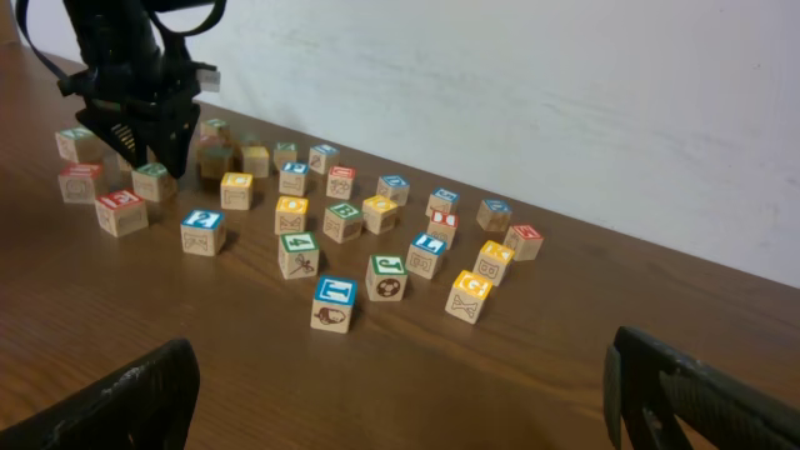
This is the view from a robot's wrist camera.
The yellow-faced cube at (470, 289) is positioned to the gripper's right.
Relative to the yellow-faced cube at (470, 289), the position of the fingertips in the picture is lower.
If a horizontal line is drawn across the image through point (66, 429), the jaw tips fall above it.
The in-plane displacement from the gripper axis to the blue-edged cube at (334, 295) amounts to 1.9 inches to the left and 4.4 inches down.
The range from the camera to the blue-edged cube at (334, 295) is 12.4 inches.
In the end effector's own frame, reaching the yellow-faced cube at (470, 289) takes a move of 2.5 inches to the right, 5.1 inches down and 9.1 inches forward.
